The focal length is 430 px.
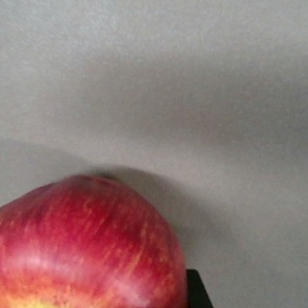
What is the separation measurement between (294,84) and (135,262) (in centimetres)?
8.7

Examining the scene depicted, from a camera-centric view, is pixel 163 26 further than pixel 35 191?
Yes

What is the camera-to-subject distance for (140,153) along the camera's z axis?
16.4cm

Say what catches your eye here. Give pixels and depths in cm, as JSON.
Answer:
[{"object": "red apple", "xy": [69, 273], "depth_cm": 10.5}]

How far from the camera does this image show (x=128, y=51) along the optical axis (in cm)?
15.7

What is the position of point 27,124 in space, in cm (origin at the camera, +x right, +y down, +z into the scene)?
(-5.0, -1.2, 16.5)

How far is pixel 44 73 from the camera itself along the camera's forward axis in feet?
0.526

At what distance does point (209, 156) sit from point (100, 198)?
5.8cm

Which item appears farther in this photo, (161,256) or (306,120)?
(306,120)

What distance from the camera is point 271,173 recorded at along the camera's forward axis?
162 mm

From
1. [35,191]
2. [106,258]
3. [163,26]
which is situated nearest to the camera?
[106,258]

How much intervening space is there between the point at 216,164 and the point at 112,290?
0.236 ft

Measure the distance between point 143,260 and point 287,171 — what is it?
2.93 inches

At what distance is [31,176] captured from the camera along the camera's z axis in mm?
169

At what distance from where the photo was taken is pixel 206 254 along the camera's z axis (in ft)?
0.559

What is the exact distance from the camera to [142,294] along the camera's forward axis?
0.357 ft

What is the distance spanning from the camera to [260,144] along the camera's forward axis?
0.160m

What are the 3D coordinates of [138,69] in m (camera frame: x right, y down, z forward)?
(-0.006, -0.031, 0.158)
